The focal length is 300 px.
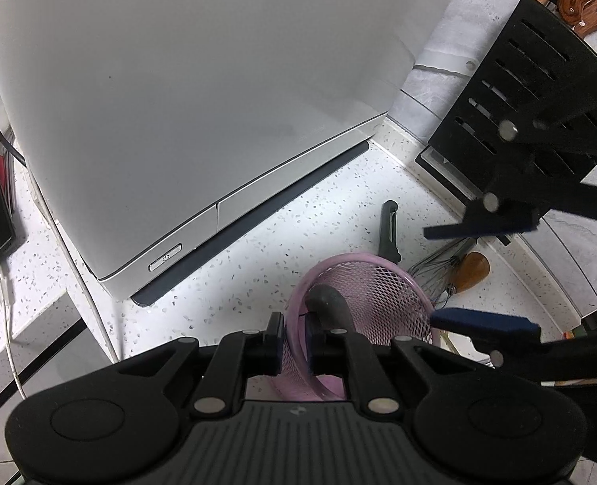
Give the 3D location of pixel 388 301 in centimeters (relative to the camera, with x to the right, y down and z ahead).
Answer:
(5.3, 3.5, 17.0)

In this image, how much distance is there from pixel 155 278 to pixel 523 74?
1.268 ft

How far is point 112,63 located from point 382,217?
29.6cm

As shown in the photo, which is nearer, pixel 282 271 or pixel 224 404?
pixel 224 404

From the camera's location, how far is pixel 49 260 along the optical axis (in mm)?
201

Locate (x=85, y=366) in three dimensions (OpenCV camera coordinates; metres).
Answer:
(-0.228, 0.132, 0.238)

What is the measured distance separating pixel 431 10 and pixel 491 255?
0.32m

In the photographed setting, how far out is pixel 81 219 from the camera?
0.11m

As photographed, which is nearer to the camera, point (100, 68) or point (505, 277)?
point (100, 68)

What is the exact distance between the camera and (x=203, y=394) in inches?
2.47

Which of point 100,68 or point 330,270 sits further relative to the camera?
point 330,270

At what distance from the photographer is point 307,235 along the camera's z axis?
28.9 cm

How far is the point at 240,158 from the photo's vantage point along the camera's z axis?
0.601 feet

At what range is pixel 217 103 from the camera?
0.13 meters

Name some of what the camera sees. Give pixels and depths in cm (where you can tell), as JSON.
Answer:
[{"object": "round pink wire-mesh basket", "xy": [376, 286]}, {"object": "slotted black knife block", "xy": [515, 83], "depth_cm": 20.4}, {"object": "large pale grey appliance", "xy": [197, 103], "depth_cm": 11.9}, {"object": "dark grey utensil handle", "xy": [328, 301]}, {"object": "rounded wooden handle", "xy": [469, 266], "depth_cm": 29.4}, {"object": "speckled white countertop", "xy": [257, 262], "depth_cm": 25.9}]

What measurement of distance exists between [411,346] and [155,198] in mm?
138

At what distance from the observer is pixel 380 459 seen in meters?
0.04

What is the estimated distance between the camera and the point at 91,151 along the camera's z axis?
0.09 meters
